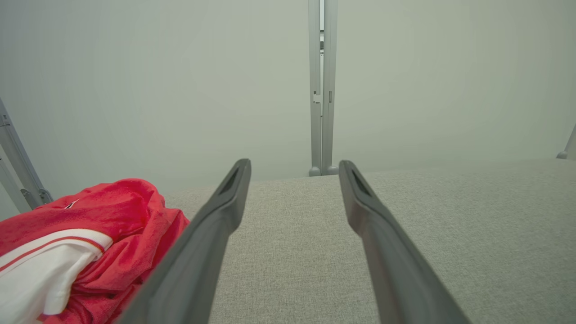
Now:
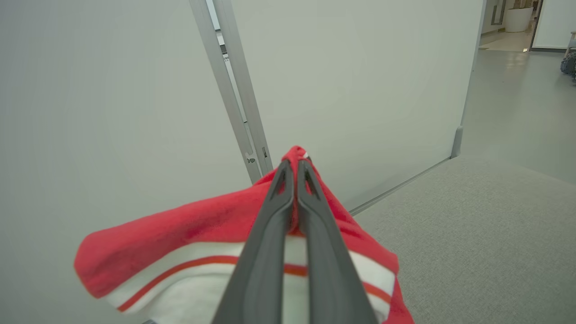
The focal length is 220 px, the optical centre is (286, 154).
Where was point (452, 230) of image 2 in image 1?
[516, 184]
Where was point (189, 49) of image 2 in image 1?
out of view
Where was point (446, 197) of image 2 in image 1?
[521, 166]
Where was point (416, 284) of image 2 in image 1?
[452, 202]
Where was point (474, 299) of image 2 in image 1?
[521, 227]
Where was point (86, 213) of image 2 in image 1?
[185, 98]
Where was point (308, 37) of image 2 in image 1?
out of view
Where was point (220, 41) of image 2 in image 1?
out of view
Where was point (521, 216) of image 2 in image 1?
out of view
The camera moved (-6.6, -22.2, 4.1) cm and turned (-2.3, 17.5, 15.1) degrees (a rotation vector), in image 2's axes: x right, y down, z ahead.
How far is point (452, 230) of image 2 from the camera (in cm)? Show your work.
In image 1: (516, 184)
Lens distortion: too large to triangulate
Depth ≈ 46.2 cm
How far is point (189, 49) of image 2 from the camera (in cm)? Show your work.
In image 1: out of view, so can't triangulate
Depth ≈ 46.6 cm
